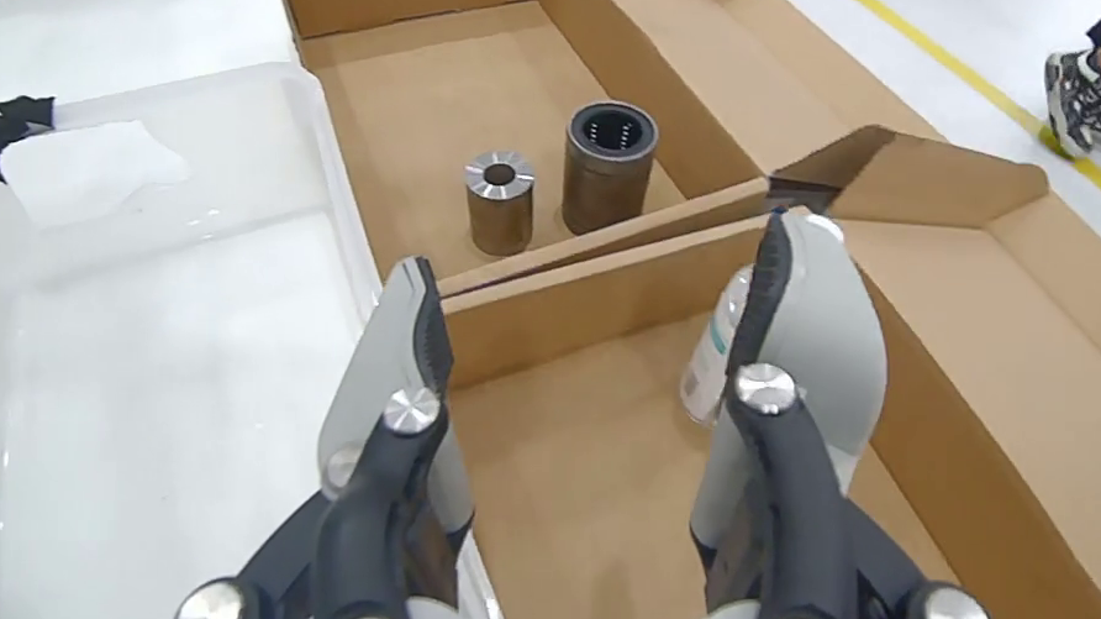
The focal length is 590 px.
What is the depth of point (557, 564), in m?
0.262
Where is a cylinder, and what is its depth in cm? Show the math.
Location: (611, 140)
Edges: (564, 165), (650, 171)
Span in pixels = sqrt((650 - 564)**2 + (171 - 165)**2) = 86 px
Real span ~ 4.9 cm
Depth = focal length * real span / span in pixels = 590 * 4.9 / 86 = 33.6 cm
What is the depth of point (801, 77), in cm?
54.6
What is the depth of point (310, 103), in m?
0.300
